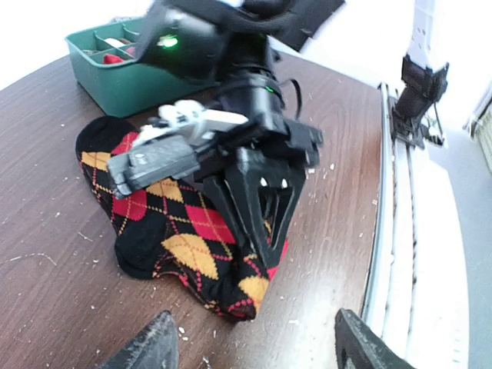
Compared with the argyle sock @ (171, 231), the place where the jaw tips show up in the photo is lower.
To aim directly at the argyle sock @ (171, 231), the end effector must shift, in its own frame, down.
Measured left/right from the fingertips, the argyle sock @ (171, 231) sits 6.5 cm to the left.
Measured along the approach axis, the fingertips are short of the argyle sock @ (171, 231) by 9.8 cm.
